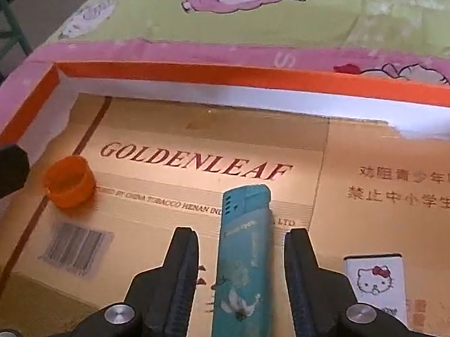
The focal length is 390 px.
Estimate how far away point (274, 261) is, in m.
0.17
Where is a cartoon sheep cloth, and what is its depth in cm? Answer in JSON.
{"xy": [314, 2], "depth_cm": 31.5}
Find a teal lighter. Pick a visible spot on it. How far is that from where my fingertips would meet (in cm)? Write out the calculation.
Where the fingertips would meet: at (247, 246), depth ≈ 12.9 cm
Teal lighter: at (242, 277), depth ≈ 15.0 cm
Forward = object depth − fingertip depth = 15.0 − 12.9 = 2.1 cm
Right of the fingertips ≈ -0.2 cm
Down from the fingertips ≈ 2.0 cm
Distance = √(forward² + right² + down²) = √(2.1² + (-0.2)² + 2.0²) = 2.9 cm
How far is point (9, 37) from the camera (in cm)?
142.9
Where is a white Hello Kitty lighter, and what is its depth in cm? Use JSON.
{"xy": [374, 286], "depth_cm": 13.9}
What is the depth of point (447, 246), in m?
0.16
